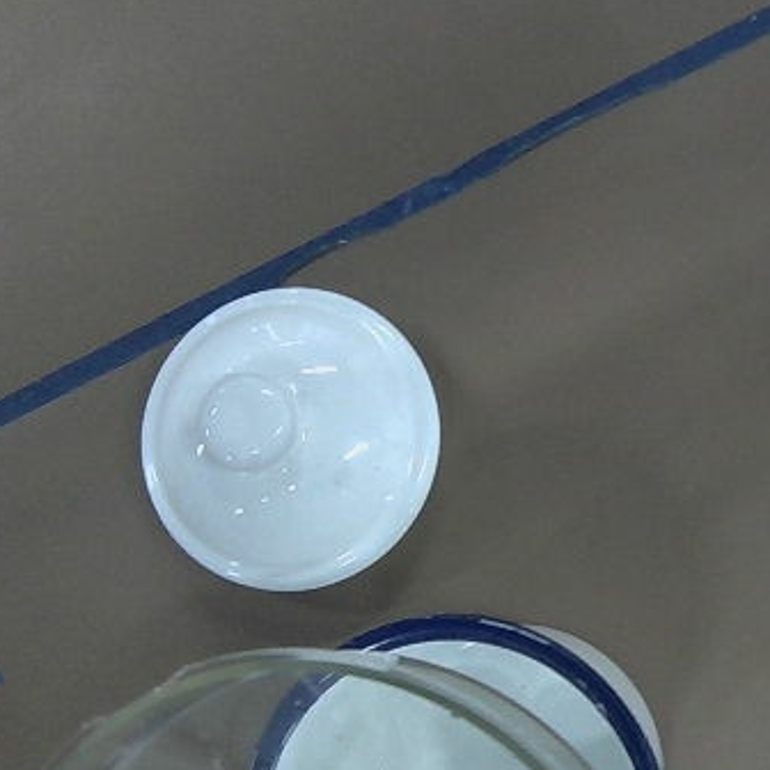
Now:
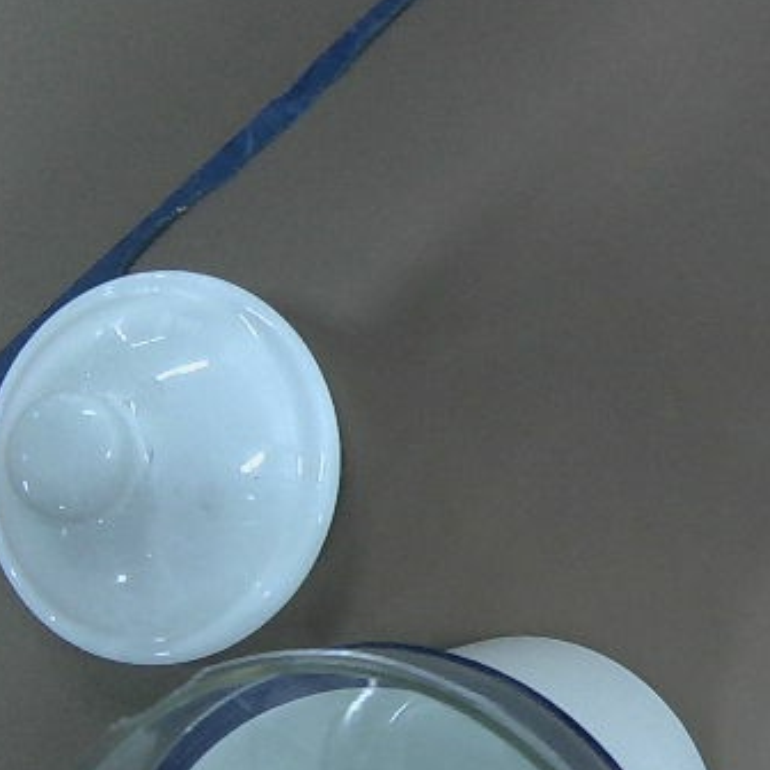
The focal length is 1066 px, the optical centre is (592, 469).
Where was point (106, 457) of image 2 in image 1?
[277, 431]
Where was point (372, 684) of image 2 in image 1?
[484, 641]
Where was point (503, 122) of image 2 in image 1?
[609, 242]
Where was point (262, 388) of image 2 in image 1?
[391, 400]
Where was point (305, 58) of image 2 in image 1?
[467, 152]
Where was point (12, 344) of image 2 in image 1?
[176, 314]
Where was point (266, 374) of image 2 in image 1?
[396, 391]
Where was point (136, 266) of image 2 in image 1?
[295, 279]
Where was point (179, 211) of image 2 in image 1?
[341, 243]
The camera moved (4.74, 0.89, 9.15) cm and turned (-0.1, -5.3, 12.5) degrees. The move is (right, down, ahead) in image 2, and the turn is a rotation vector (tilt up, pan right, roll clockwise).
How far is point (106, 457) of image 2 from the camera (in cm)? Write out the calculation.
Match in image 1: (277, 431)
Lens distortion: small
With the camera's turn undone = (277, 431) rotated by (0.1, 5.3, -12.5) degrees = (380, 487)
Shift in x = 380 - 106 = 274 px
Pixels from centre = 380 - 592 = -212 px
Depth = (focal length × move right - pixels from centre × move ahead) / shift = (1066 × 4.74 - (-212) × 9.15) / 274 = (5052.84 - (-1939.8)) / 274 = 6992.64 / 274 = 25.5 cm
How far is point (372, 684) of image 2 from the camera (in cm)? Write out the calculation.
Match in image 1: (484, 641)
Lens distortion: small
With the camera's turn undone = (484, 641) rotated by (0.1, 5.3, -12.5) degrees = (622, 647)
Shift in x = 622 - 372 = 250 px
Pixels from centre = 622 - 592 = 30 px
Depth = (focal length × move right - pixels from centre × move ahead) / shift = (1066 × 4.74 - 30 × 9.15) / 250 = (5052.84 - 274.5) / 250 = 4778.34 / 250 = 19.1 cm
